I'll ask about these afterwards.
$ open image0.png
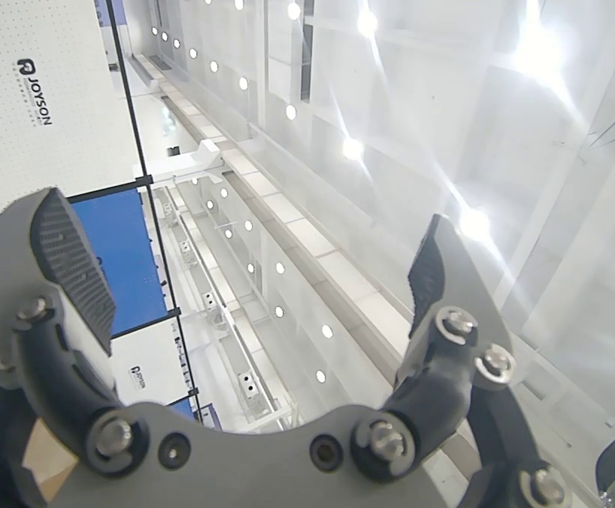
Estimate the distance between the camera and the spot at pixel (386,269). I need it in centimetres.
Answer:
564
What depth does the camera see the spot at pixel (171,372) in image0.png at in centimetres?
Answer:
376
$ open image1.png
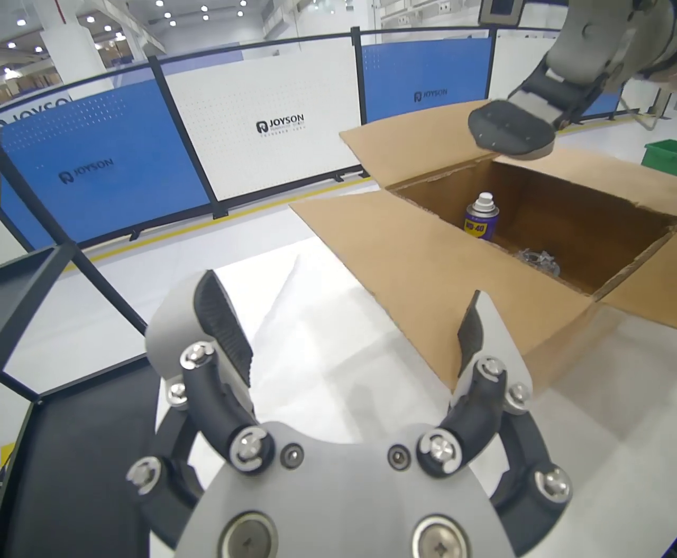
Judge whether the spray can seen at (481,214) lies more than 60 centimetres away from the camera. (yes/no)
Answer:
No
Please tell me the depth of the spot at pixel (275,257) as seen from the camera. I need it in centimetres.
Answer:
51
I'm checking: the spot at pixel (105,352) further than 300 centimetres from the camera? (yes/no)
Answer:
No
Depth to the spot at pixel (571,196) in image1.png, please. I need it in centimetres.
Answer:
33
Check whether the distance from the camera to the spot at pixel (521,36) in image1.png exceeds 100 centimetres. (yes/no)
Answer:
Yes
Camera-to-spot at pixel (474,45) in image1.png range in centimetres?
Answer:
218
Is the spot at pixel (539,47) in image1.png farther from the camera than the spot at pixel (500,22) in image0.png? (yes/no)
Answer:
No
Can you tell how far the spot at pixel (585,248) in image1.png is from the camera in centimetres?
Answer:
34
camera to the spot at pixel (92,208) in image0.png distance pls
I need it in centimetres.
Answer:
230
